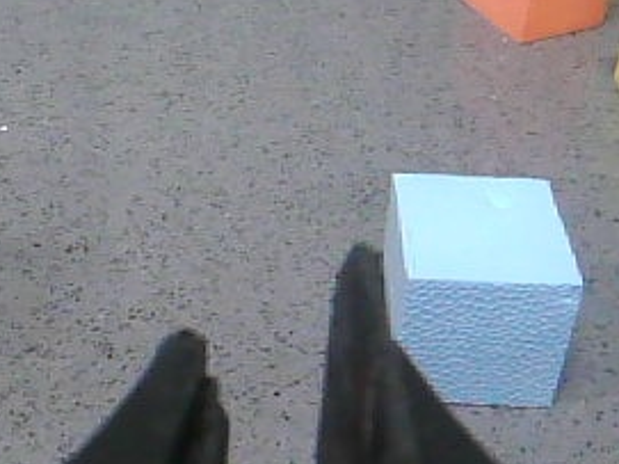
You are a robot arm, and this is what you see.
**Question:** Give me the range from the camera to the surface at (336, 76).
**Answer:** Approx. 59.0cm.

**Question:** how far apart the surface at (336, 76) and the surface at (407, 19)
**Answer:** Approx. 8.0cm.

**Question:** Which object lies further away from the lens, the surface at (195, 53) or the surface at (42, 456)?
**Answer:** The surface at (195, 53).

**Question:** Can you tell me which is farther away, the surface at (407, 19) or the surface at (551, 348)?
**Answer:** The surface at (407, 19).

